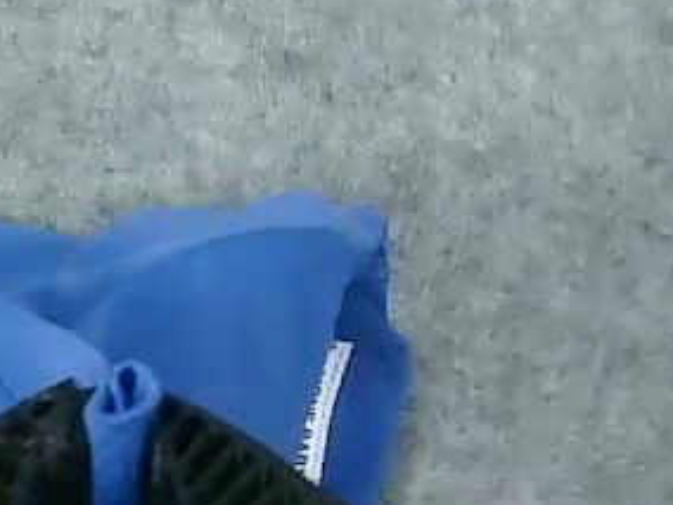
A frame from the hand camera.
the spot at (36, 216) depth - 10.5 inches.
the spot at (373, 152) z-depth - 11.0 inches.
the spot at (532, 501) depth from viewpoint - 10.8 inches.
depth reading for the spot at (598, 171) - 11.4 inches.
